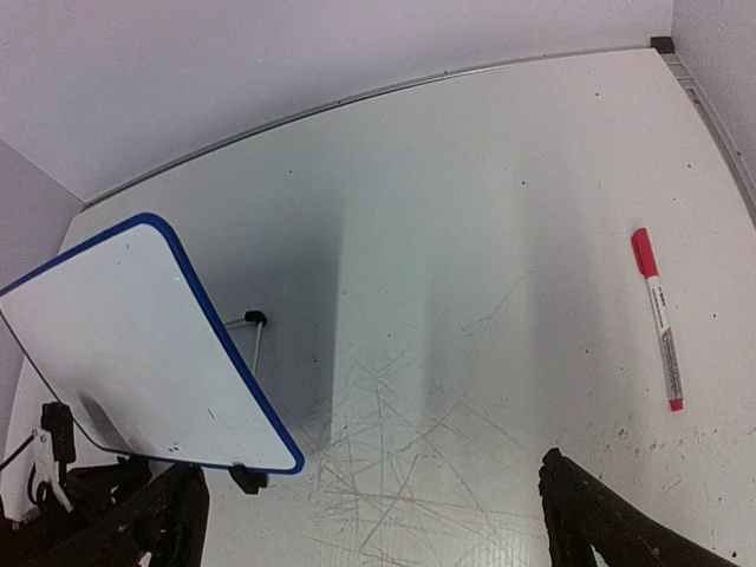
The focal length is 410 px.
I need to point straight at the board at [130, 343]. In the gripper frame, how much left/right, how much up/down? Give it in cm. Left: 16.8 cm; down: 5.9 cm
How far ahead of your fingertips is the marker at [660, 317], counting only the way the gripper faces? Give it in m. ~0.146 m
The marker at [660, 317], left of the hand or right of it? Right
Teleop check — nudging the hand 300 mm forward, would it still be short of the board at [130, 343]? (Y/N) N
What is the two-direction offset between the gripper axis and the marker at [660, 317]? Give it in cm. Right: 21.0 cm; down: 4.2 cm
